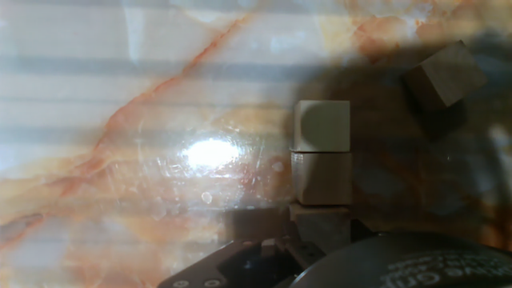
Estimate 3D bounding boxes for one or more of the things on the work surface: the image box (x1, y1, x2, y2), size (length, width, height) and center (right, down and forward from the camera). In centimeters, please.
wooden cube: [292, 152, 352, 205]; [3.2, 2.9, 3.0]; [3.9, 2.0, 22.4] cm
wooden cube: [289, 203, 350, 222]; [3.1, 0.8, 3.6]; [3.6, 3.9, 22.0] cm
wooden cube: [403, 41, 487, 110]; [3.3, 3.0, 3.0]; [11.4, -4.0, 22.6] cm

